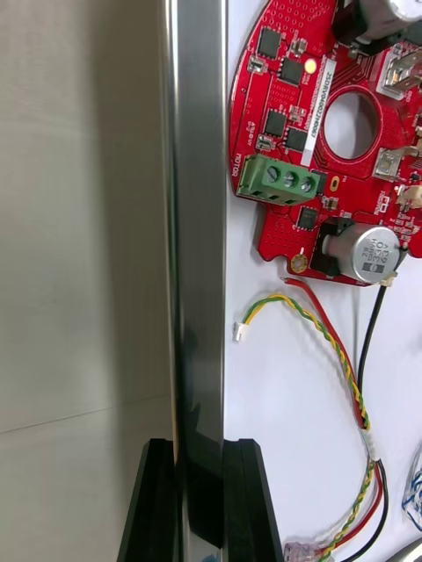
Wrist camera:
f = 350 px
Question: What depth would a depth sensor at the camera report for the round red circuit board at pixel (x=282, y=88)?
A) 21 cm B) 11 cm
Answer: B)

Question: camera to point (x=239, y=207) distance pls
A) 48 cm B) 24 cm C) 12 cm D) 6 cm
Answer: C)

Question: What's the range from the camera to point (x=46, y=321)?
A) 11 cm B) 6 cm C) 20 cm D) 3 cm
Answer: A)

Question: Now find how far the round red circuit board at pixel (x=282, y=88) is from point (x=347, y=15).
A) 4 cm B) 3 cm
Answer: B)

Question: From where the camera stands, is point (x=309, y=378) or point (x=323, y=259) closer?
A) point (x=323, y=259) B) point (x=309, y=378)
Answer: A)

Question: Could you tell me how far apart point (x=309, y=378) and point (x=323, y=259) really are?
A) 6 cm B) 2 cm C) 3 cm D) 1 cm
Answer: A)

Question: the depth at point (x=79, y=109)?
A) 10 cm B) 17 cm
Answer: A)

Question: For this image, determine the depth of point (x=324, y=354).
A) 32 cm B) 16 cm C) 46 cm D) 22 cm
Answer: B)

